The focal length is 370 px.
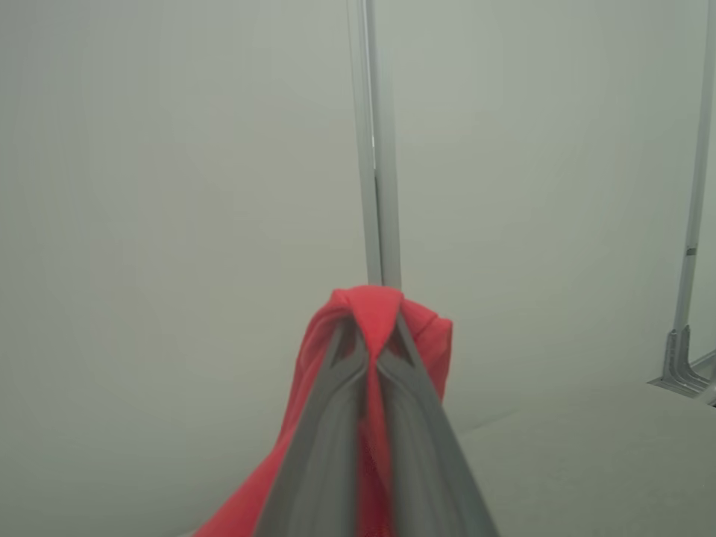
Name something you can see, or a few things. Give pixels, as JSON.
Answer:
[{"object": "red garment", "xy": [377, 313]}]

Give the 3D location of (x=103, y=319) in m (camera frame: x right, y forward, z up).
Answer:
(-0.369, 0.539, -0.074)

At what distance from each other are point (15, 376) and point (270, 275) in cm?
37.4

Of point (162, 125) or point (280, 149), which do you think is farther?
point (280, 149)

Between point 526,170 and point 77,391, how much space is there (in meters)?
0.919

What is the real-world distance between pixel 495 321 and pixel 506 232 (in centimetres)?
20.9

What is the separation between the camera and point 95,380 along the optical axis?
1.781 feet

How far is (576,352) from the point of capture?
92.5 cm

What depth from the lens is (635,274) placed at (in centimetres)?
92.6

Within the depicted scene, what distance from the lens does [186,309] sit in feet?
1.914

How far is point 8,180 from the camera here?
0.475 metres

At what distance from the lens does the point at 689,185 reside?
0.944 meters

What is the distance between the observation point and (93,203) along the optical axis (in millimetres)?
517

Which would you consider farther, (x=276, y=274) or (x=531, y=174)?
(x=531, y=174)

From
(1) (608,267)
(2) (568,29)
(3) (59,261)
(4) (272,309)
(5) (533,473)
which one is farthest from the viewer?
(1) (608,267)

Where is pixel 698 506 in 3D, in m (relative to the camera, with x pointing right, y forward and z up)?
(0.350, 0.331, -0.245)

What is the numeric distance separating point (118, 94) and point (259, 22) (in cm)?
22.8

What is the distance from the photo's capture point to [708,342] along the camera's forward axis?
990 millimetres
